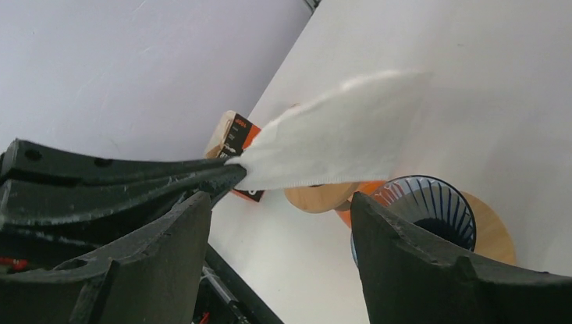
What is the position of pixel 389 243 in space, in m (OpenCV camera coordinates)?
(0.029, 0.023, 0.096)

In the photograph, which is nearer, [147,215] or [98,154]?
[147,215]

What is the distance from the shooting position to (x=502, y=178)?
41.2 cm

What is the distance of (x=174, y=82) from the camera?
806 mm

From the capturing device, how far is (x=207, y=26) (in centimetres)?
81.6

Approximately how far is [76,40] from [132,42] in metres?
0.11

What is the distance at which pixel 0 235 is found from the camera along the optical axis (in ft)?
0.49

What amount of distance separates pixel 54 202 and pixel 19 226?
1.7cm

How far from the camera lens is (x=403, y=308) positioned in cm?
8.6

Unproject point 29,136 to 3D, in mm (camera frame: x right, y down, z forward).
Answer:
(-518, -52, 669)

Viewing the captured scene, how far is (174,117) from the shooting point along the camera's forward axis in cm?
82.9

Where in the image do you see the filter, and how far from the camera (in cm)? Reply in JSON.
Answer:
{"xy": [337, 136], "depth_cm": 19.2}

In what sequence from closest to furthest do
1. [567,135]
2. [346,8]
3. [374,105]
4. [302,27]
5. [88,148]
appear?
[374,105]
[567,135]
[88,148]
[346,8]
[302,27]

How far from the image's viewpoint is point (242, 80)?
0.91 metres

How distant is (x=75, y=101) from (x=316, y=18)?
606 mm

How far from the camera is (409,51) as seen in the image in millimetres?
609

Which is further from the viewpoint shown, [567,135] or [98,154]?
[98,154]

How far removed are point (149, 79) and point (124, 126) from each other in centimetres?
12.4
